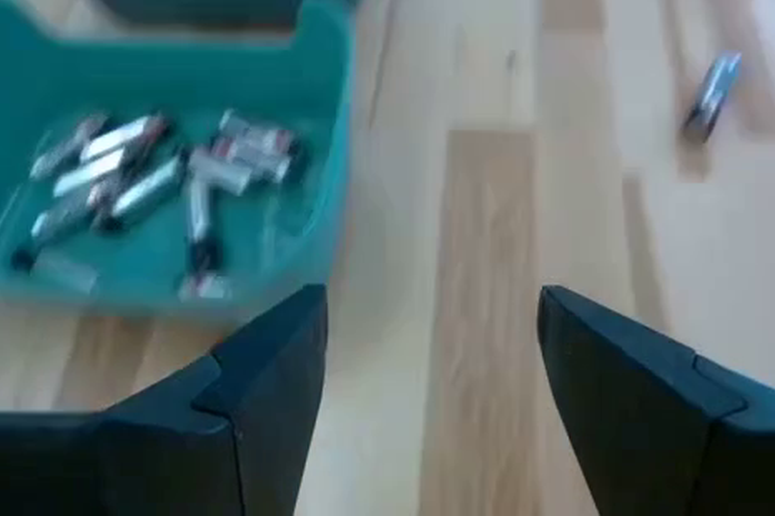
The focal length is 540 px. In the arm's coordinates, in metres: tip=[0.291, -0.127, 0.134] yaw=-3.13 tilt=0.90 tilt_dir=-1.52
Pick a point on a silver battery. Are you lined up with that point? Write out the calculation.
Silver battery: at (67, 150)
Spot straight below the gripper: (431, 436)
Gap right in the picture ~ -0.192 m
Gap up in the picture ~ 0.147 m
Picture right, in the arm's axes = (cos(yaw), sin(yaw)) = (cos(-3.13), sin(-3.13)) = (-1.000, -0.012)
Picture up, in the arm's axes = (-sin(yaw), cos(yaw)) = (0.012, -1.000)
Move = gap right * picture right + gap up * picture up = -0.192 * (-1.000, -0.012) + 0.147 * (0.012, -1.000) = (0.194, -0.145) m
Target = tip + move = (0.291, -0.127) + (0.194, -0.145) = (0.485, -0.272) m
Distance to move = sqrt(0.194**2 + (-0.145)**2) = 0.242 m
Lined up (within 0.02 m)? 0.242 >= 0.02, so no
